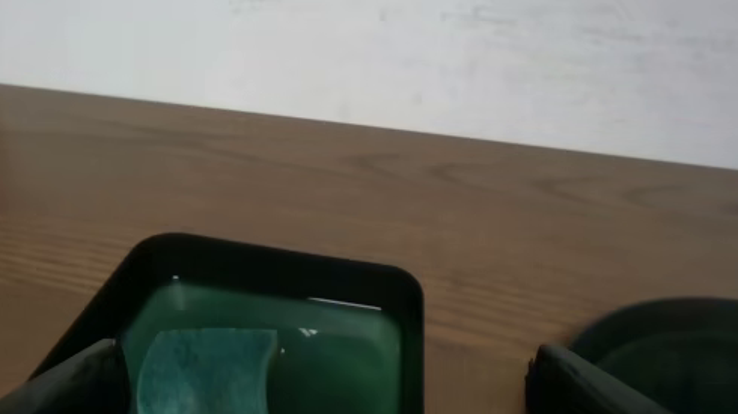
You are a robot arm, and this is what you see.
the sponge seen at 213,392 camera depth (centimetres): 23.8
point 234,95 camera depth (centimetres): 60.9
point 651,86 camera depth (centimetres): 57.7
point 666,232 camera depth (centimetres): 48.2
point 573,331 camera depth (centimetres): 35.3
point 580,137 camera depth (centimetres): 61.4
